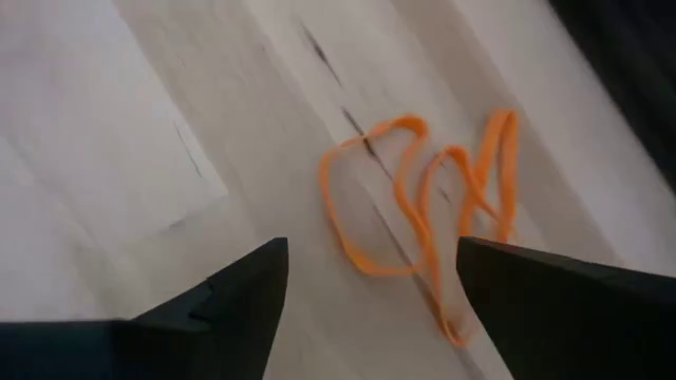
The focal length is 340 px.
Q1. Along the approach direction, how far must the gripper still advance to reach the orange strip, in mm?
A1. 57mm.

Q2. Which horizontal and vertical shift centers the end effector on the orange strip, in mm?
A2. You'd go 61mm to the right and 28mm up.

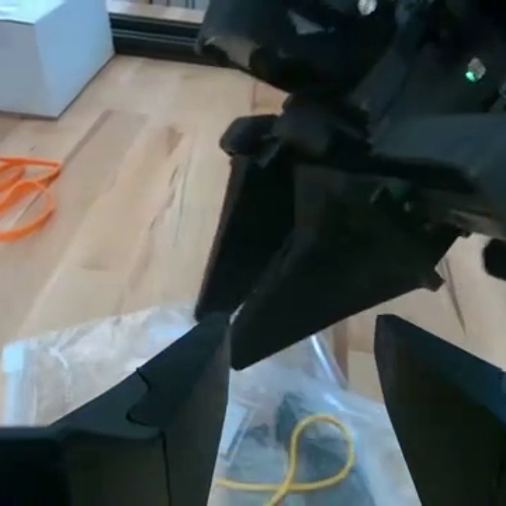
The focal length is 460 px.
Q3. Along the approach direction, how far must the gripper still advance to reach the white box located at column 14, row 54, in mm?
A3. 290mm.

Q4. Which horizontal and vertical shift centers the end effector on the white box located at column 14, row 54, in mm?
A4. You'd go 207mm to the left and 85mm up.

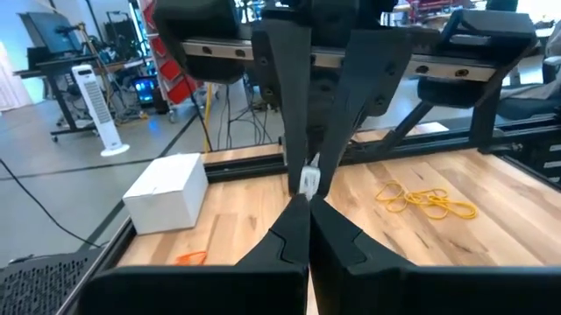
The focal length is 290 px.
Q5. Along the approach direction, how far must the gripper still advance to reach the white box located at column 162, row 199, in mm?
A5. 323mm.

